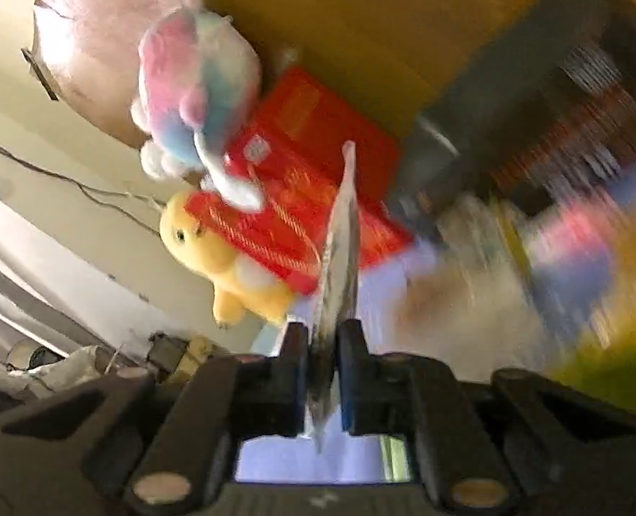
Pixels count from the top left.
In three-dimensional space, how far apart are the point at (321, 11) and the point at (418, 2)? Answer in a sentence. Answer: A string stretched from the point at (321, 11) to the point at (418, 2) would measure 99 mm.
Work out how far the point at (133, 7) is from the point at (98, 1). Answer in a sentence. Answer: In the real scene, the point at (133, 7) and the point at (98, 1) are separated by 56 mm, point to point.
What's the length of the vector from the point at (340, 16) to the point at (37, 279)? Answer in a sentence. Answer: The direct distance between the point at (340, 16) and the point at (37, 279) works out to 881 mm.
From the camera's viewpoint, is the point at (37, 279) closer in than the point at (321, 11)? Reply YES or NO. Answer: NO
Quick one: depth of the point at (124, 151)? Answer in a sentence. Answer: The point at (124, 151) appears at a camera distance of 796 mm.
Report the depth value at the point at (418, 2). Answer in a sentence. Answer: In this image, the depth of the point at (418, 2) is roughly 444 mm.
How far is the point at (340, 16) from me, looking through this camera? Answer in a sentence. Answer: From the lens, the point at (340, 16) is about 485 mm away.
